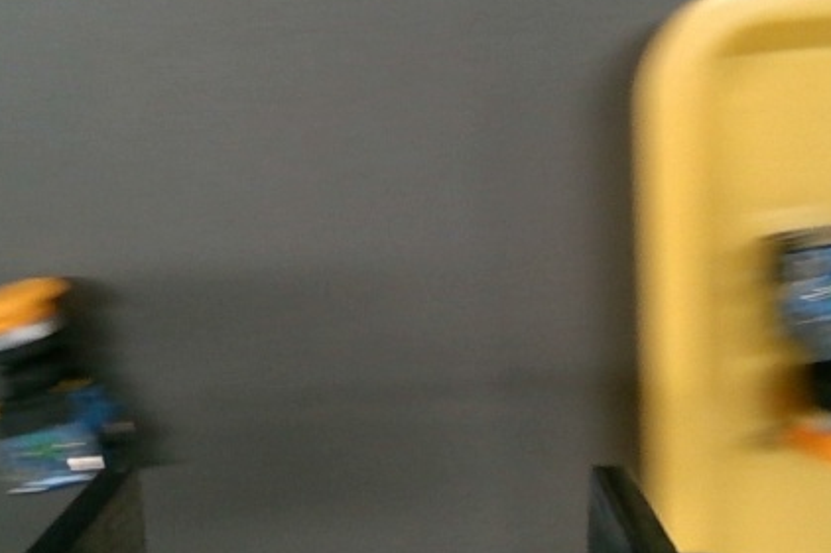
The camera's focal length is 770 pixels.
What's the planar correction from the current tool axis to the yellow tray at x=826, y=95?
158 millimeters right, then 93 millimeters up
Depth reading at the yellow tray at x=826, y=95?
261 millimeters
